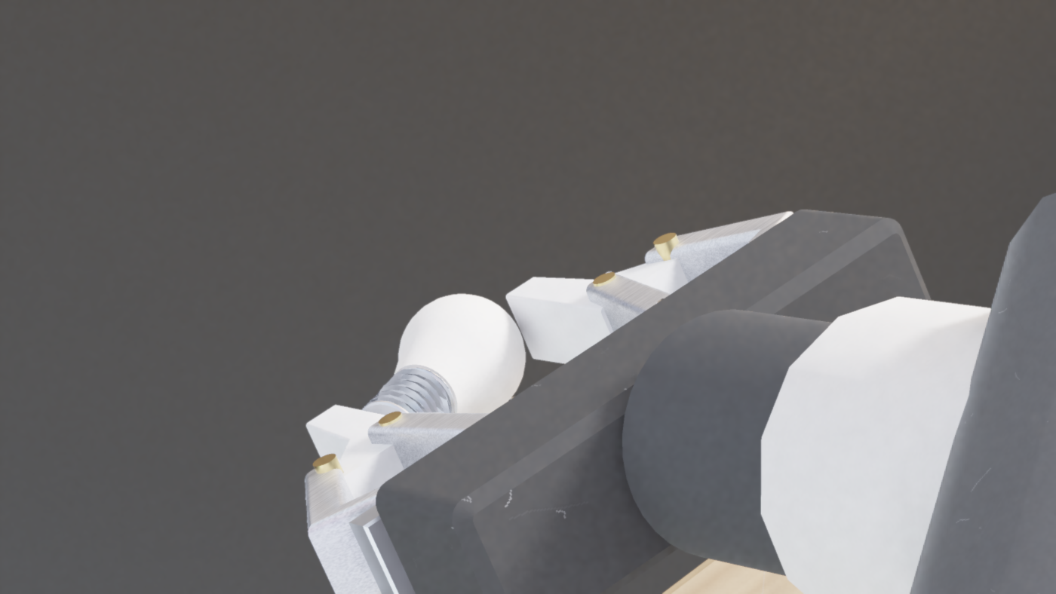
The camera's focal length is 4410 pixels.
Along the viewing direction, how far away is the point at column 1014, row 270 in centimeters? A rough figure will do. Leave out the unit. 66
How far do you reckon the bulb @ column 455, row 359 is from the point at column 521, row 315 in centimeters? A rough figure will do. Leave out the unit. 2
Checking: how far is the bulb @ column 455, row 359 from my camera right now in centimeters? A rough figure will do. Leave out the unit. 82
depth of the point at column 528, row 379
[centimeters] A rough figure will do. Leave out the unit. 188
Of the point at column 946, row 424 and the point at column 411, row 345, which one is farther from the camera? point at column 411, row 345
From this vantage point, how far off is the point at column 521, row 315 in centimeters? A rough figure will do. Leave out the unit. 83
